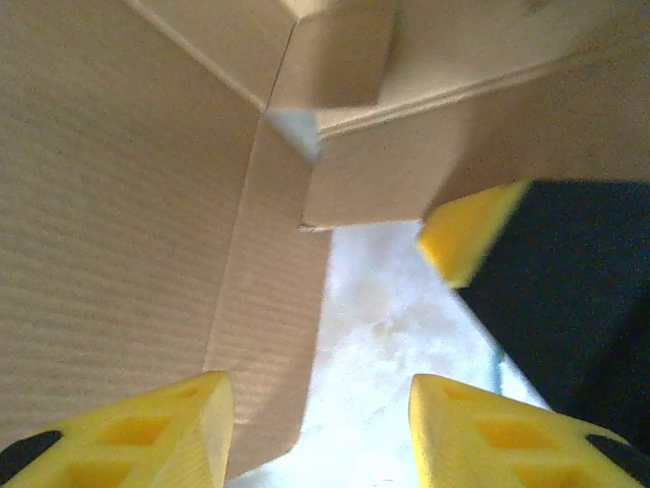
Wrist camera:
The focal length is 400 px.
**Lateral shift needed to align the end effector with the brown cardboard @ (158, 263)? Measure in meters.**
Close to 0.056 meters to the left.

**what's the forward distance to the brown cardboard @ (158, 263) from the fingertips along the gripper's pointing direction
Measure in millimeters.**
That'd be 51 millimeters.

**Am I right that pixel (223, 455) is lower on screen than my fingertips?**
Yes.

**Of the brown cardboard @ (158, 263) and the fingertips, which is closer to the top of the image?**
The brown cardboard @ (158, 263) is closer to the top edge than the fingertips.

